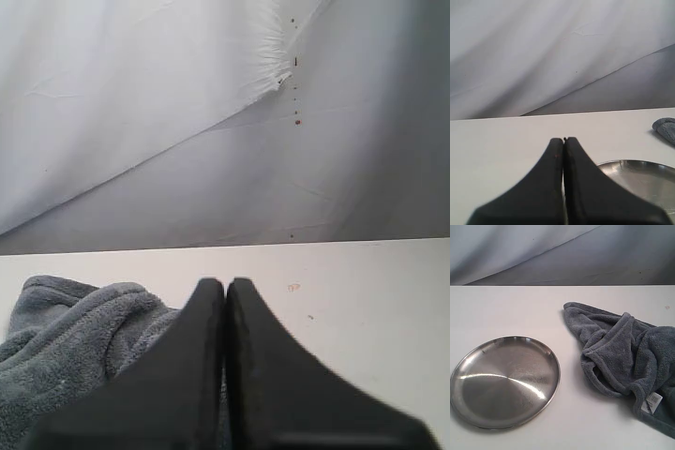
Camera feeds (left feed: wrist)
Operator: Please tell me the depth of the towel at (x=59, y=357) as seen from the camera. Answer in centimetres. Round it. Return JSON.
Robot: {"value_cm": 37}
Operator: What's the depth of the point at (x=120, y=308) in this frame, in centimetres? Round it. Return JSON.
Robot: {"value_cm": 41}
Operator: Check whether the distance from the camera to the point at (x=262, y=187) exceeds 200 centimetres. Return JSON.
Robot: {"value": false}
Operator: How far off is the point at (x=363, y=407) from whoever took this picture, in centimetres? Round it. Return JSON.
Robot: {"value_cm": 6}
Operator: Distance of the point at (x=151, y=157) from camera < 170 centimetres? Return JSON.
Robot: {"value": true}
